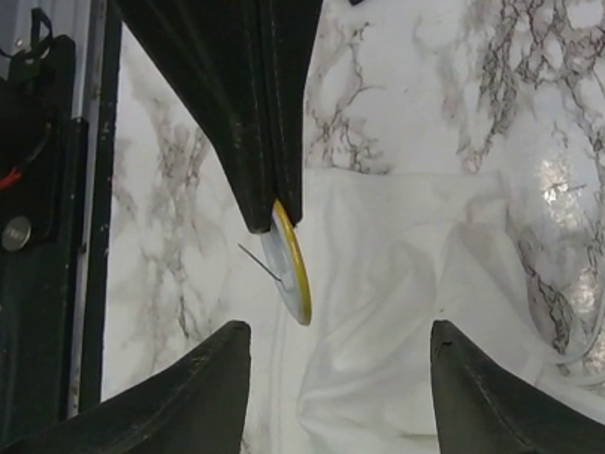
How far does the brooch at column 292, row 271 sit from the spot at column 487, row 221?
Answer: 19.3 centimeters.
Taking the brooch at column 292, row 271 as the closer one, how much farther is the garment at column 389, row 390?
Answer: 12.9 centimeters.
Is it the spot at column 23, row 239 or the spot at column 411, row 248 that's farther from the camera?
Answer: The spot at column 23, row 239.
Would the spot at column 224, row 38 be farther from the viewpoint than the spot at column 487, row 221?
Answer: No.
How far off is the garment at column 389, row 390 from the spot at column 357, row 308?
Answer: 6.8 centimeters.
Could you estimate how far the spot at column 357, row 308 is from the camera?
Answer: 34.6 centimeters.
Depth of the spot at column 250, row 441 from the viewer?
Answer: 35.1 centimeters.
